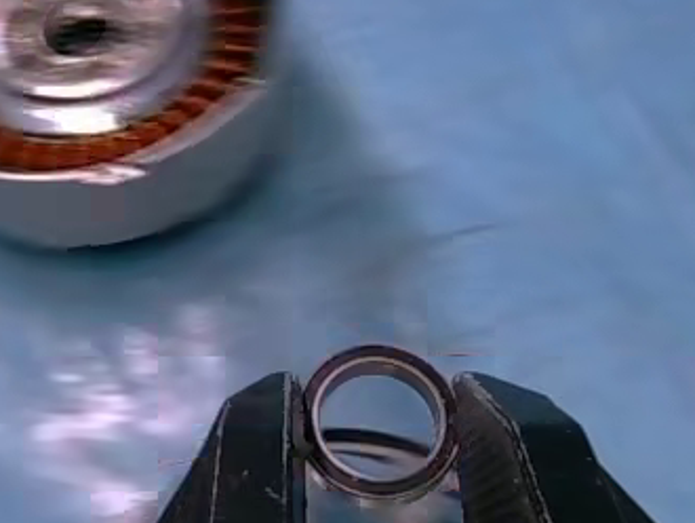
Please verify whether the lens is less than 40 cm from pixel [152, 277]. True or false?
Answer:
true
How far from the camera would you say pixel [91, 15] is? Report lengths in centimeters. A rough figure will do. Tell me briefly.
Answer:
Pixel [91, 15] sits 19 cm from the camera.
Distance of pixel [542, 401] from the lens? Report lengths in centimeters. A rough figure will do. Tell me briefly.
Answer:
Pixel [542, 401] lies at roughly 9 cm from the camera.
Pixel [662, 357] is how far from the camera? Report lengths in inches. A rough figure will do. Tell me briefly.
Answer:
In camera coordinates, pixel [662, 357] has a depth of 7 in.
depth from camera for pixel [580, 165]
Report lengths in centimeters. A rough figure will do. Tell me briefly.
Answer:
From the viewpoint of this photo, pixel [580, 165] is 21 cm away.
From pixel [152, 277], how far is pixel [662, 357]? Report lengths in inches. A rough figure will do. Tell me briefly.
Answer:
The distance of pixel [152, 277] from pixel [662, 357] is about 4 in.
